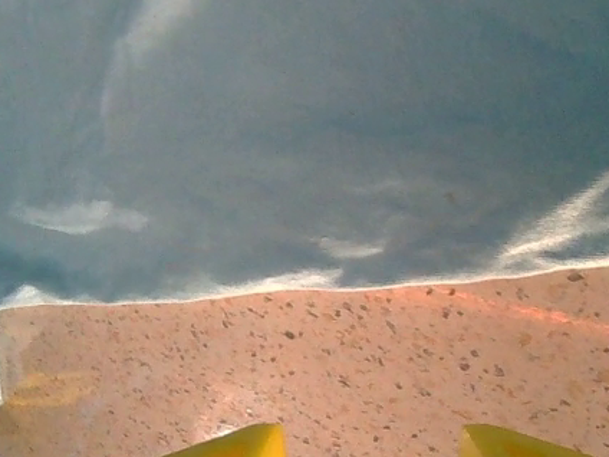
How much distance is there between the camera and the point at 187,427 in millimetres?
256

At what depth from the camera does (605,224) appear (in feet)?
0.373

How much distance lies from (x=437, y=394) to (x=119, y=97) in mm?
140

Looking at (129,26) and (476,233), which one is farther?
(129,26)

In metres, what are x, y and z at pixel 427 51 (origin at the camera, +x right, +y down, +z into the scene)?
(0.027, -0.040, 0.124)

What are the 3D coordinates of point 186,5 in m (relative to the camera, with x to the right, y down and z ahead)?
(-0.033, -0.062, 0.162)

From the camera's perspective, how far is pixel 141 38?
0.178 m

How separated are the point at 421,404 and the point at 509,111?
92 millimetres

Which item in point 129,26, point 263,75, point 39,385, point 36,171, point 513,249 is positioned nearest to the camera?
point 513,249

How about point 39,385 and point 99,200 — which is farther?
point 39,385

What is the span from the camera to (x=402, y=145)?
5.36 inches

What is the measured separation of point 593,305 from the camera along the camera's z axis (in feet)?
0.398

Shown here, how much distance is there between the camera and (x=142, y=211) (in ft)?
0.694

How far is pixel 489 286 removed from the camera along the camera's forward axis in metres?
0.136

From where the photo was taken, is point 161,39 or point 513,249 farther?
point 161,39

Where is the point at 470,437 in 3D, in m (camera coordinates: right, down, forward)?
(0.025, 0.031, 0.081)

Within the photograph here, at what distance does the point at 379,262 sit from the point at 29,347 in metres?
0.252

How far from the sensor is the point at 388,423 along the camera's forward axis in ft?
0.580

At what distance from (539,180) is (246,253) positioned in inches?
3.89

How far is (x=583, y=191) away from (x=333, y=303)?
82 mm

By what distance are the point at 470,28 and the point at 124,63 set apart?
117 millimetres

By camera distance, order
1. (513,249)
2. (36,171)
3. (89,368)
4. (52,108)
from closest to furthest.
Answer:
(513,249)
(52,108)
(36,171)
(89,368)

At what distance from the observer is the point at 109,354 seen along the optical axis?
0.896 ft
